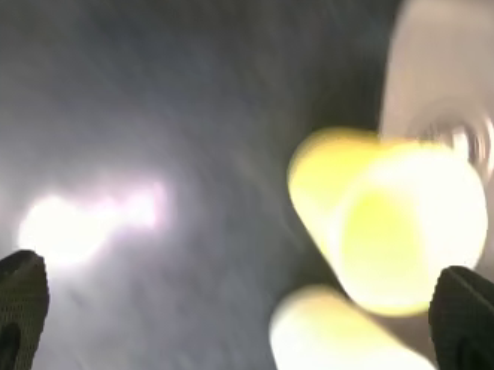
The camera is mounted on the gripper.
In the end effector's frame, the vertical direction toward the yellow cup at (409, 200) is down.
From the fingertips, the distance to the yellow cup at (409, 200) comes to 177 mm.
